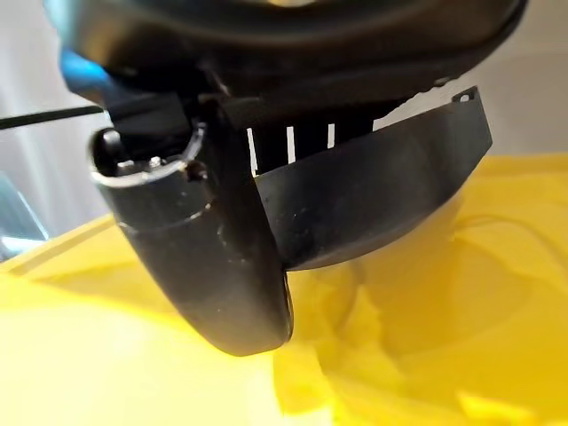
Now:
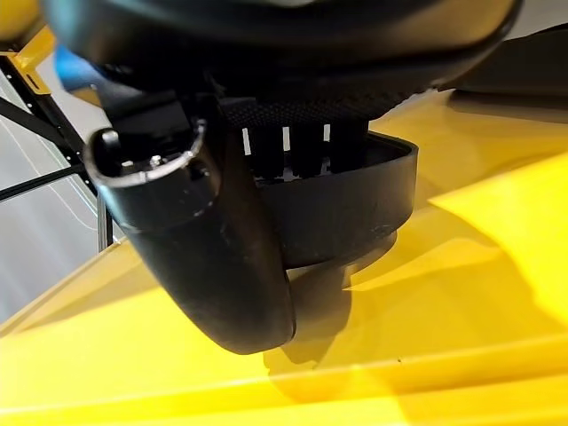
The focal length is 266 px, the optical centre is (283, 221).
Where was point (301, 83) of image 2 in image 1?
on the gripper
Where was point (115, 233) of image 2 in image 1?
hidden
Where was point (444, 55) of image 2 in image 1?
on the gripper
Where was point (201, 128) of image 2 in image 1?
on the gripper
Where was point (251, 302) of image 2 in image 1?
on the gripper
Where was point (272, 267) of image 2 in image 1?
on the gripper
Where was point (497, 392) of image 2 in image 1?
out of view
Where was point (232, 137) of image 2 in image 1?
on the gripper
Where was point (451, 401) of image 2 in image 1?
out of view
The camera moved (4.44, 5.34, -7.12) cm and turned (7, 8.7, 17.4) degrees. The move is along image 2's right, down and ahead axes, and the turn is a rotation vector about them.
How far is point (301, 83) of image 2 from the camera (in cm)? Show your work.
Match in image 1: it moves with the camera, so can't triangulate
Depth ≈ 5.3 cm
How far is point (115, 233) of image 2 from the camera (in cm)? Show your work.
Match in image 1: hidden, so can't triangulate
Depth ≈ 62.8 cm
